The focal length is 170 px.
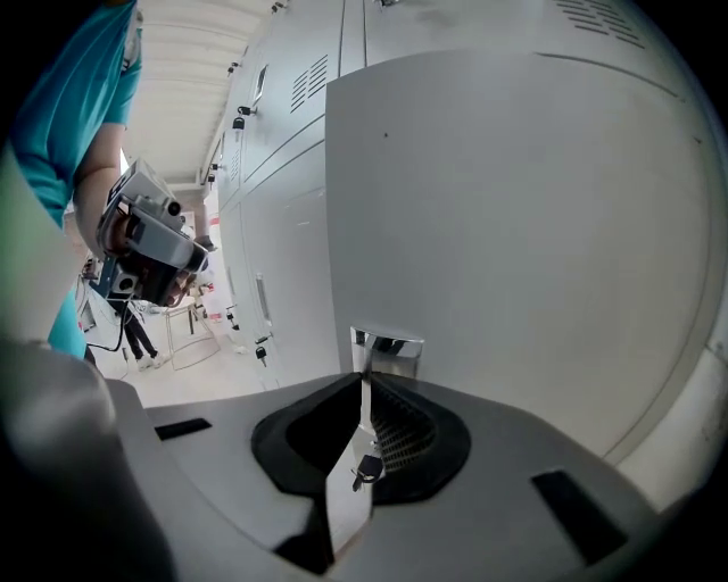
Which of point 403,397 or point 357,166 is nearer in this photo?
point 403,397

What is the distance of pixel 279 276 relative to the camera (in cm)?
23.5

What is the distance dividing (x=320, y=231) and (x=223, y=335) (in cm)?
196.0

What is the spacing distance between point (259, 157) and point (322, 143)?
16.4 centimetres

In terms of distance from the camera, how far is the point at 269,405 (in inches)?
2.37

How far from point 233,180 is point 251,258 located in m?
0.211

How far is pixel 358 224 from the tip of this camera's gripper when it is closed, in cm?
11.0

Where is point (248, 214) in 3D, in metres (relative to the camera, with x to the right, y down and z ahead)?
(-0.217, -0.140, 0.265)

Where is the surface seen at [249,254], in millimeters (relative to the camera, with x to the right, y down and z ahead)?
(-231, -72, 298)

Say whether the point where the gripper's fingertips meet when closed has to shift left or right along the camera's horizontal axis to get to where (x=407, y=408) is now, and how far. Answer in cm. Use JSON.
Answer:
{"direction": "right", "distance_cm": 2.6}

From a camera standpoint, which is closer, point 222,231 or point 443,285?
point 443,285

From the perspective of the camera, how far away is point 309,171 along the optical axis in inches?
5.85

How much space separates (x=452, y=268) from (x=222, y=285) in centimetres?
174.7

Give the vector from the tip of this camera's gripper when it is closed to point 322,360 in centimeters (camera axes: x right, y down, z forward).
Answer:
(-5.3, 4.3, 11.3)

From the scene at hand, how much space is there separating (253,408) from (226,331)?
6.408 ft

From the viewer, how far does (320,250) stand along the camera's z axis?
16.6 cm

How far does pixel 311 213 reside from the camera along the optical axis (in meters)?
0.161

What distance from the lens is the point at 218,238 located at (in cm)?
121.6

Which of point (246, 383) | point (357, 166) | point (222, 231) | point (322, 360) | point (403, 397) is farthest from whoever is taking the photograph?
point (246, 383)

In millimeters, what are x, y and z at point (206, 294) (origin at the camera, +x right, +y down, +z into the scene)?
(-1600, 47, 1350)

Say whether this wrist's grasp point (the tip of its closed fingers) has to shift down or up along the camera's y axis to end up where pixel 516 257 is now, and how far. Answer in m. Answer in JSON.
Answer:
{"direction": "up", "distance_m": 0.073}

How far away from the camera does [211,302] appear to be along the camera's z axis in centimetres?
135.1

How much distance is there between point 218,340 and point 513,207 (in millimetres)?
2052

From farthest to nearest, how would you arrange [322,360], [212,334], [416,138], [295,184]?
[212,334] > [322,360] > [295,184] > [416,138]

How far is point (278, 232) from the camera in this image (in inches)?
8.27

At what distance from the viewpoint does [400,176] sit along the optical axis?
0.358 feet
